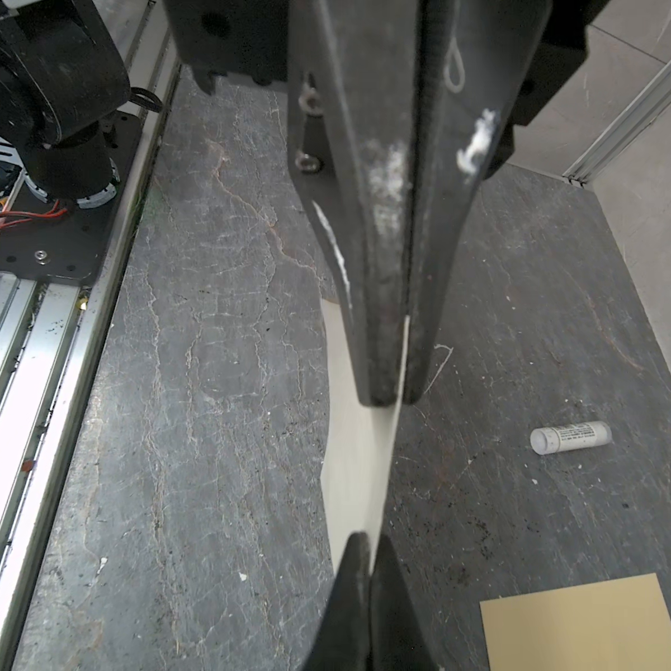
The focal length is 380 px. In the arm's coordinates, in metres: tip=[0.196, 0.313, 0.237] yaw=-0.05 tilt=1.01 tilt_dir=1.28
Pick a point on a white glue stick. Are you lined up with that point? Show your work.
White glue stick: at (570, 436)
Where the gripper would land if it went straight down: (254, 554)
Gap right in the picture ≈ 0.307 m
Gap up in the picture ≈ 0.101 m
Picture right, in the arm's axes = (cos(yaw), sin(yaw)) = (cos(-0.05), sin(-0.05)) = (0.999, -0.050)
Picture up, in the arm's axes = (-sin(yaw), cos(yaw)) = (0.050, 0.999)
Move = gap right × picture right + gap up × picture up = 0.307 × (0.999, -0.050) + 0.101 × (0.050, 0.999) = (0.312, 0.086) m
Target = tip + move = (0.196, 0.313) + (0.312, 0.086) = (0.508, 0.399) m
Length of the move = √(0.312² + 0.086²) = 0.324 m
Lined up (within 0.02 m)? 0.324 ≥ 0.02, so no
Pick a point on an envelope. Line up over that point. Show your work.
Envelope: at (578, 621)
Where the gripper would land if it went straight down: (254, 554)
Gap right in the picture ≈ 0.295 m
Gap up in the picture ≈ -0.051 m
Picture right, in the arm's axes = (cos(yaw), sin(yaw)) = (cos(-0.05), sin(-0.05)) = (0.999, -0.050)
Picture up, in the arm's axes = (-sin(yaw), cos(yaw)) = (0.050, 0.999)
Move = gap right × picture right + gap up × picture up = 0.295 × (0.999, -0.050) + (-0.051) × (0.050, 0.999) = (0.292, -0.066) m
Target = tip + move = (0.196, 0.313) + (0.292, -0.066) = (0.488, 0.247) m
Length of the move = √(0.292² + (-0.066)²) = 0.299 m
Lined up already (within 0.02 m)? 0.299 ≥ 0.02, so no
